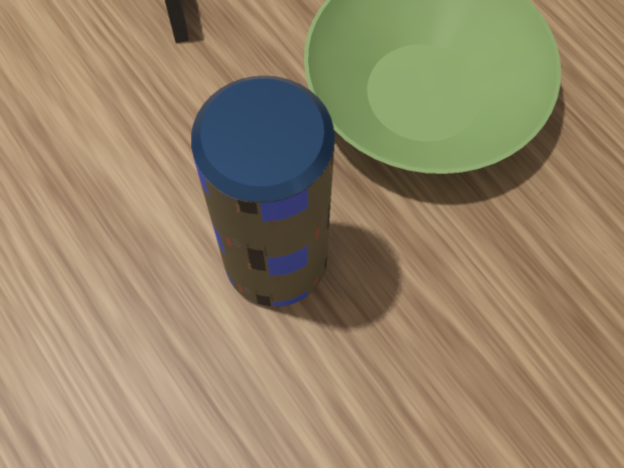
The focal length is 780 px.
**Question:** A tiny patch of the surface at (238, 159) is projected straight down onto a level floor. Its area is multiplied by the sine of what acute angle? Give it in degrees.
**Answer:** 90

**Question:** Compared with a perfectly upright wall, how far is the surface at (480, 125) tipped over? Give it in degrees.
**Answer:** 53

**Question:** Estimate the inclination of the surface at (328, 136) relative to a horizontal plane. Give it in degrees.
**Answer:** 43

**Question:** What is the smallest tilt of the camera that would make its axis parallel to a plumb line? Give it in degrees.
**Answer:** 23

